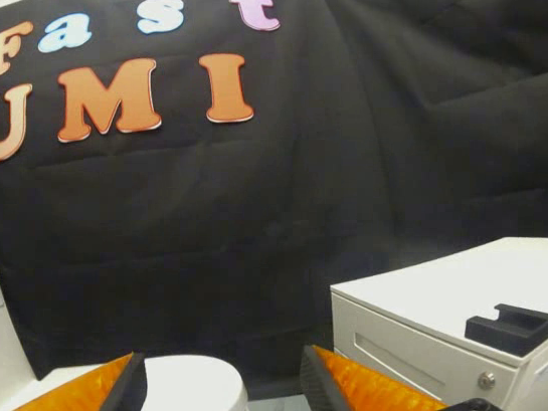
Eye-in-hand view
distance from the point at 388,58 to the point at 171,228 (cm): 129.8
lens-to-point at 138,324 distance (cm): 114.7
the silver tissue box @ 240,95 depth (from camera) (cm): Not visible.
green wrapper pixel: Not in the image.
